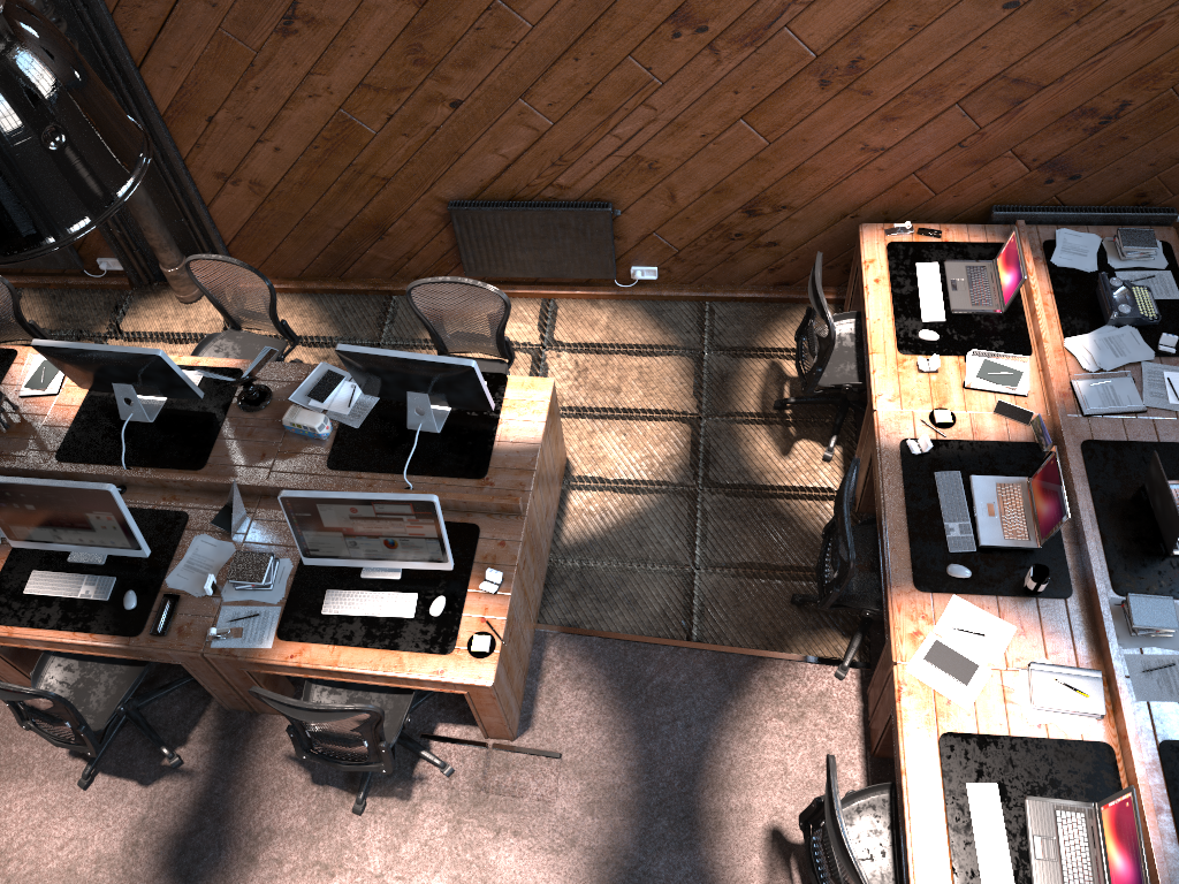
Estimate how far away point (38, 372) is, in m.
5.706
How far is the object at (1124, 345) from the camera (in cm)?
527.5
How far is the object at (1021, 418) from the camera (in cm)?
502.5
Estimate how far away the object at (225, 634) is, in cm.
470.0
